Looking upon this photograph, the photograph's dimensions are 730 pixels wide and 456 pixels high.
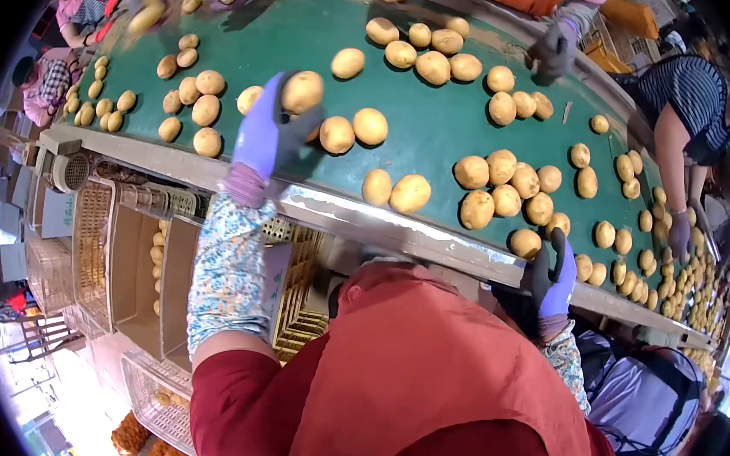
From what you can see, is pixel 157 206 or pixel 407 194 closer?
pixel 407 194

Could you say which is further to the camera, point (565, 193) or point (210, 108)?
point (565, 193)

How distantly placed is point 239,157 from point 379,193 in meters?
0.201

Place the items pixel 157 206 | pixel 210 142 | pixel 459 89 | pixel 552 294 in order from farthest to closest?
pixel 157 206 > pixel 459 89 > pixel 210 142 > pixel 552 294

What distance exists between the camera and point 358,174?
417mm

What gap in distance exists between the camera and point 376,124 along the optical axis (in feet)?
1.213

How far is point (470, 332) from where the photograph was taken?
0.249 metres

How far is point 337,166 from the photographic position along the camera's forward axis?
414 mm

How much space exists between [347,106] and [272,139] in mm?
220

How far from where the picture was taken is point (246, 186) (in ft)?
0.823

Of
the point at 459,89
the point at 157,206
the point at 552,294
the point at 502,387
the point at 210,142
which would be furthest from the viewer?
the point at 157,206

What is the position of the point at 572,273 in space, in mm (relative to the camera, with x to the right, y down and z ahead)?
(320, 68, 310)

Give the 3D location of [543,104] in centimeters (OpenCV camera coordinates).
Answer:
(33.3, -23.8, 37.3)

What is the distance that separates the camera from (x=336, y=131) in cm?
36.7

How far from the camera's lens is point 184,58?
362mm

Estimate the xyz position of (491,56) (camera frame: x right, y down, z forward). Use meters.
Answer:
(0.253, -0.356, 0.409)

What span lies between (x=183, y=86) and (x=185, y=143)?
0.116m

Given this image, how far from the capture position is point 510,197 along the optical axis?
364 millimetres

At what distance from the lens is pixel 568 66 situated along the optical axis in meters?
0.329

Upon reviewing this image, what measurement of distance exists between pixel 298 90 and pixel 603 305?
0.670m

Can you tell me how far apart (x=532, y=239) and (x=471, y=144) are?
0.635 feet

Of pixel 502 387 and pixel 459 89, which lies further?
pixel 459 89

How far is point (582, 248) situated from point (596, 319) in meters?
1.192
